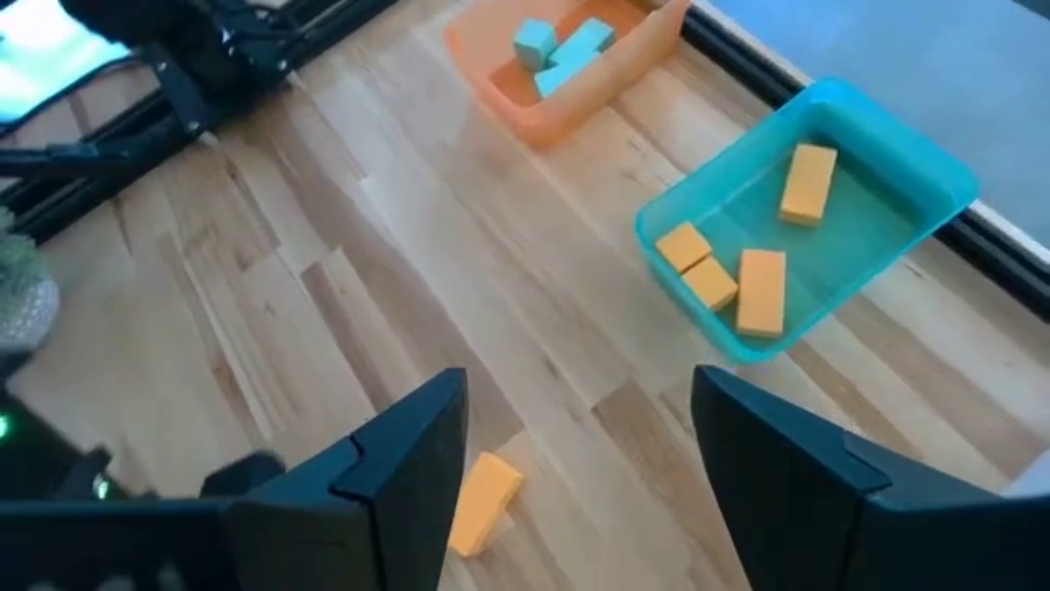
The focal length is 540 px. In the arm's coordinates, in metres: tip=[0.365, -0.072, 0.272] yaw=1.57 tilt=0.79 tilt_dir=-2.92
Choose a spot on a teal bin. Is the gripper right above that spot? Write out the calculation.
Teal bin: pixel (894, 140)
Going straight down, the gripper lands at: (637, 485)
Gap right in the picture ≈ 0.191 m
Gap up in the picture ≈ 0.218 m
Picture right, in the arm's axes = (cos(yaw), sin(yaw)) = (cos(1.57), sin(1.57)) = (0.001, 1.000)
Picture up, in the arm's axes = (-sin(yaw), cos(yaw)) = (-1.000, 0.001)
Move = gap right * picture right + gap up * picture up = 0.191 * (0.001, 1.000) + 0.218 * (-1.000, 0.001) = (-0.218, 0.191) m
Target = tip + move = (0.365, -0.072) + (-0.218, 0.191) = (0.147, 0.119) m
Distance to move = sqrt((-0.218)^2 + 0.191^2) = 0.290 m
Lined up (within 0.02 m)? 0.290 >= 0.02, so no
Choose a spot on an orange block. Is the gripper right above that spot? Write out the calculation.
Orange block: pixel (479, 501)
Going straight down, the gripper lands at: (637, 485)
Gap right in the picture ≈ -0.101 m
Gap up in the picture ≈ -0.011 m
Picture right, in the arm's axes = (cos(yaw), sin(yaw)) = (cos(1.57), sin(1.57)) = (0.001, 1.000)
Picture up, in the arm's axes = (-sin(yaw), cos(yaw)) = (-1.000, 0.001)
Move = gap right * picture right + gap up * picture up = -0.101 * (0.001, 1.000) + (-0.011) * (-1.000, 0.001) = (0.011, -0.101) m
Target = tip + move = (0.365, -0.072) + (0.011, -0.101) = (0.376, -0.173) m
Distance to move = sqrt(0.011^2 + (-0.101)^2) = 0.102 m
Lined up (within 0.02 m)? 0.102 >= 0.02, so no
